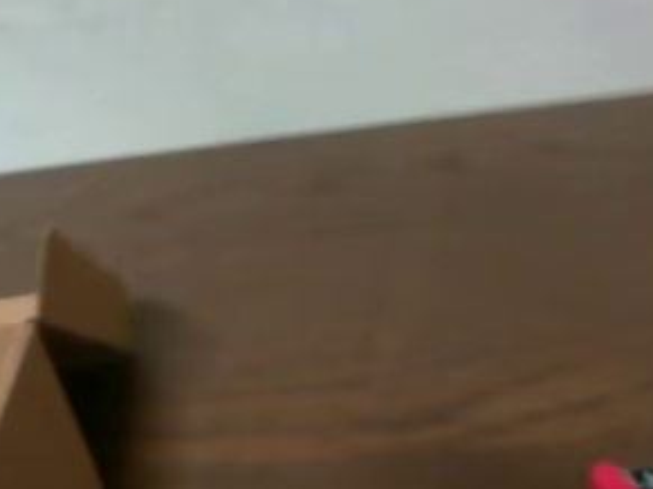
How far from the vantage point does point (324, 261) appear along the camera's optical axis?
453 millimetres

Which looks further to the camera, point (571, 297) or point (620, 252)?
point (620, 252)

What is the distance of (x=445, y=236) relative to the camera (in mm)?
462

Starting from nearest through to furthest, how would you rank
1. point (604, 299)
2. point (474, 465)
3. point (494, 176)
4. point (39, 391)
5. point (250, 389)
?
point (39, 391) → point (474, 465) → point (250, 389) → point (604, 299) → point (494, 176)

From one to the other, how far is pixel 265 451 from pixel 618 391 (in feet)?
0.541

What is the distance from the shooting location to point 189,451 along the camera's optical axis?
0.332 meters

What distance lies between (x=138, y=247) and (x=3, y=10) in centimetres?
21.5

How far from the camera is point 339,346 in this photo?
1.262ft

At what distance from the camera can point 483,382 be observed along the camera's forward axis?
13.89 inches

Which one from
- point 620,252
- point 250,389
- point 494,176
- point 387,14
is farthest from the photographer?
point 387,14

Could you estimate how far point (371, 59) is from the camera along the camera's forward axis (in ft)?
1.904

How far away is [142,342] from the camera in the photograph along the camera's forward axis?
40.4cm

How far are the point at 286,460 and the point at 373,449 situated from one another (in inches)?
1.56

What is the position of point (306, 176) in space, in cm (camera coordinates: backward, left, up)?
(-54.6, 1.6, 5.0)

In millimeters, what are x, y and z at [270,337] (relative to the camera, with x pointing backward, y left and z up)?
(-395, 31, -51)

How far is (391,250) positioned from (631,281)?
0.136m

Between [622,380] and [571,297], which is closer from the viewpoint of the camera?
[622,380]

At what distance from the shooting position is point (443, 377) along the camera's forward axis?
358mm

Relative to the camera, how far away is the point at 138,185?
0.564 meters

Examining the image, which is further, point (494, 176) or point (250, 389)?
point (494, 176)

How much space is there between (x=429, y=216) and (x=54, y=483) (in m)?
0.299

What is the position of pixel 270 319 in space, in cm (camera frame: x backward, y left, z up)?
(-40.9, 3.2, -4.3)

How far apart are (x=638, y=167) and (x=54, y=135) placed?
1.455ft
